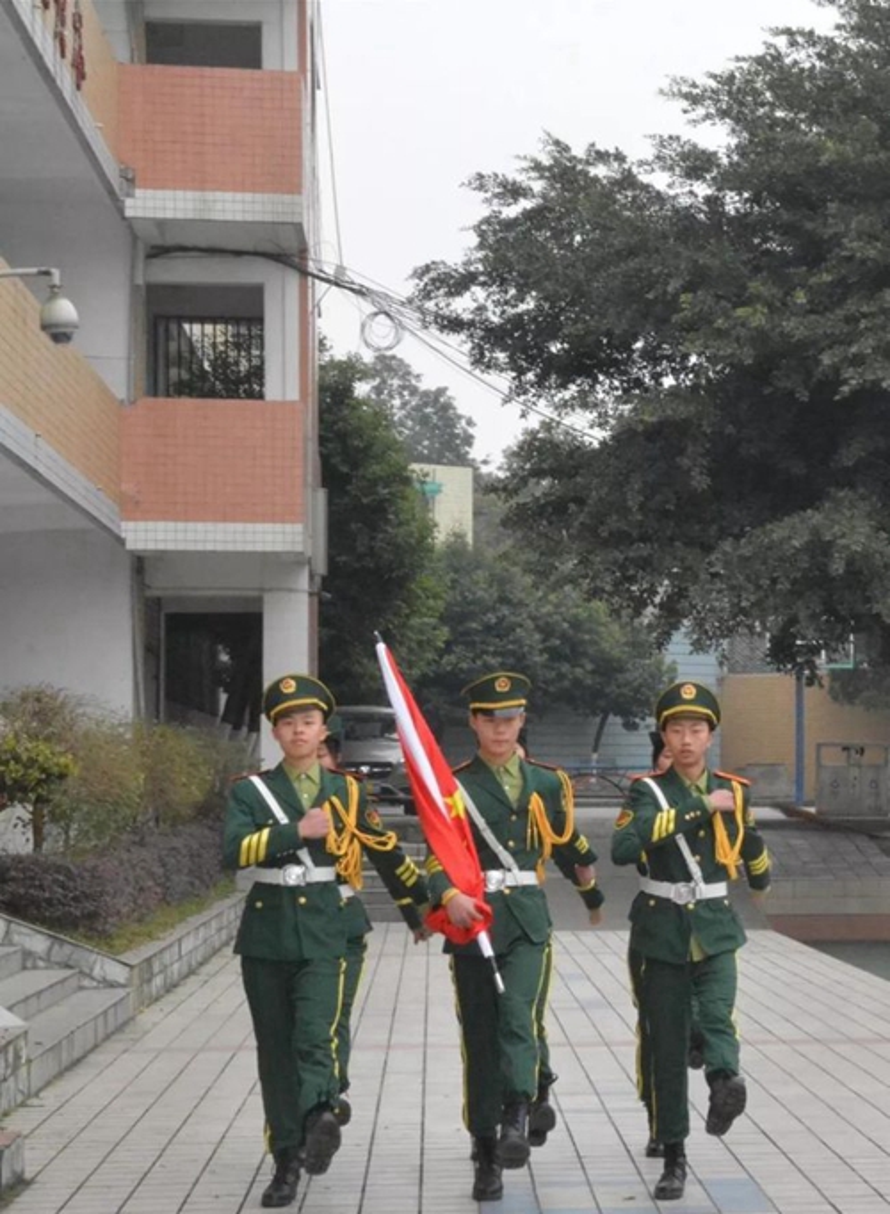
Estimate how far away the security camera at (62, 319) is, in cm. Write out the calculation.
Edge pixels: (59, 287), (59, 344)
Actual span ≈ 36.6 cm
Span in the image = 344 - 287 = 57 px
Focal length ≈ 2040 px
Depth = focal length · actual span / span in the image = 2040 · 36.6 / 57 = 1309.9 cm
